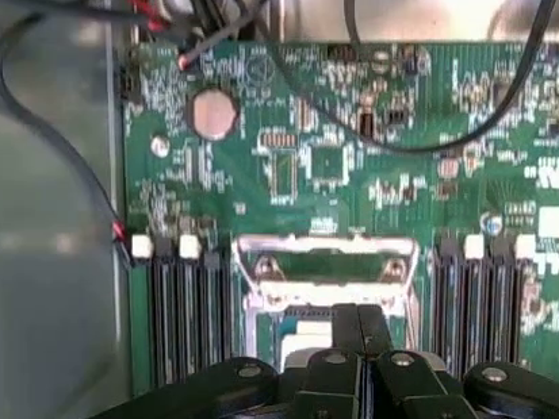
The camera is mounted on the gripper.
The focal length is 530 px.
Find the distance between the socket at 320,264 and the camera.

around 9.3 inches

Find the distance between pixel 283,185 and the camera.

around 9.2 inches

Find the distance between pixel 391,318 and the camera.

around 9.2 inches

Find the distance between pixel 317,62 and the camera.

around 8.8 inches

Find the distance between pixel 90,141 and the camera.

around 8.5 inches

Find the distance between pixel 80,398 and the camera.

around 8.5 inches

